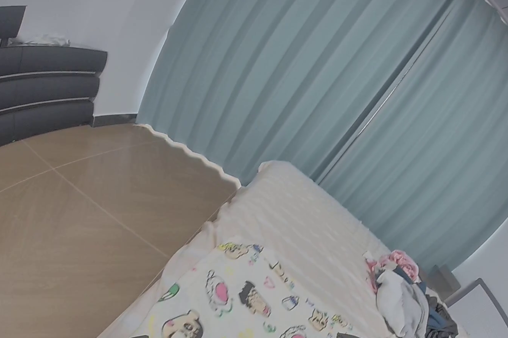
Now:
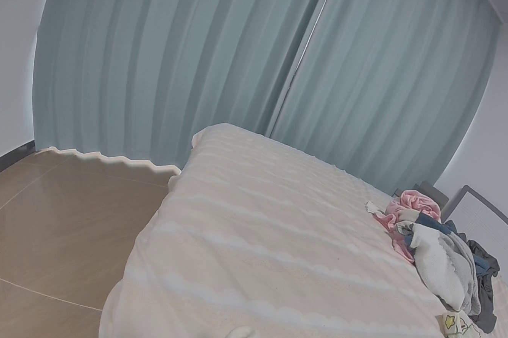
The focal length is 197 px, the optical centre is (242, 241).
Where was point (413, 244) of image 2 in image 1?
[378, 280]
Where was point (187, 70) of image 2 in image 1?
[274, 110]
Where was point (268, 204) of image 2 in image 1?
[291, 219]
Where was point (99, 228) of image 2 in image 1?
[172, 200]
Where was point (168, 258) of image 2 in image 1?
[240, 217]
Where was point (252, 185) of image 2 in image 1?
[287, 207]
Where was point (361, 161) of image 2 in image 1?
[390, 228]
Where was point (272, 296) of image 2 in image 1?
[275, 247]
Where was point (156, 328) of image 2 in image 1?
[232, 232]
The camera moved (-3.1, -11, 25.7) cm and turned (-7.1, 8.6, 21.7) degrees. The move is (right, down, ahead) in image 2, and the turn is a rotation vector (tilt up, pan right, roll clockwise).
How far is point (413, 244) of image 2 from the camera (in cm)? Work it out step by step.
In image 1: (378, 280)
Lens distortion: too large to triangulate
Depth by eye ≈ 36.5 cm
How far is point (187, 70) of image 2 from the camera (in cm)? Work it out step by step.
In image 1: (274, 110)
Lens distortion: too large to triangulate
Depth by eye ≈ 87.7 cm
